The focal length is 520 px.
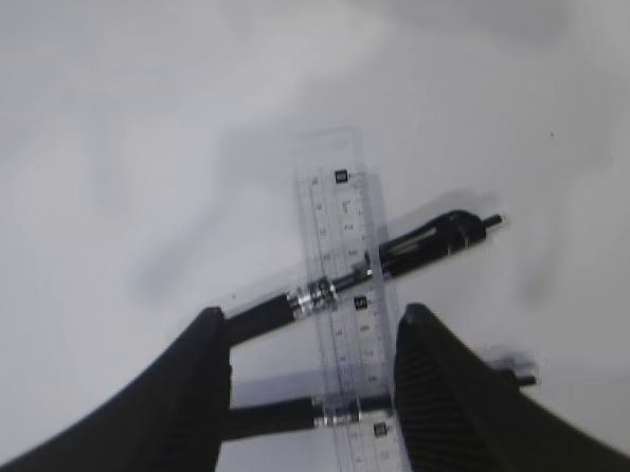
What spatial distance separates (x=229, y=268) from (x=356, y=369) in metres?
0.068

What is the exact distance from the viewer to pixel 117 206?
212 mm

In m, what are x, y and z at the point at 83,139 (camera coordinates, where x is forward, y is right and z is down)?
(0.209, -0.093, -0.039)

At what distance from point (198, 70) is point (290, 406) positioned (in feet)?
0.465

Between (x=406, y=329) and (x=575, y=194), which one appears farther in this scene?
(x=575, y=194)

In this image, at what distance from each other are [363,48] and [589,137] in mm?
104

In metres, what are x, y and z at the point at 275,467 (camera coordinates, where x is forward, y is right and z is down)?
(0.221, -0.016, 0.095)

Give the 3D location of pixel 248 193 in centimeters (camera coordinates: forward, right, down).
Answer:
(21.4, -2.8, -1.8)

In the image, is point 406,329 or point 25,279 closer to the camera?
point 406,329

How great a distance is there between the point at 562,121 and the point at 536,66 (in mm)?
26

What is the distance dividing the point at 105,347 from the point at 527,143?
7.68 inches

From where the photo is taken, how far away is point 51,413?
8.44 inches

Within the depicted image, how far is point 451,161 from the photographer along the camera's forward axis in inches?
8.63

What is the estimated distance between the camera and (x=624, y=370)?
0.229 meters

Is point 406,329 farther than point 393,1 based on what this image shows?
No

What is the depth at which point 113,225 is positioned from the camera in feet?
0.695

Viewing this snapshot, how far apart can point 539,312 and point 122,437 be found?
19.7 centimetres

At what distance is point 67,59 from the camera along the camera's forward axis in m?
0.207

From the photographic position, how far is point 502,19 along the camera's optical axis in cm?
21.7

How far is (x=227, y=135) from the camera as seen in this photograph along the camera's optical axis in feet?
0.698

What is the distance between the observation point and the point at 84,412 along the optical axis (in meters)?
0.215
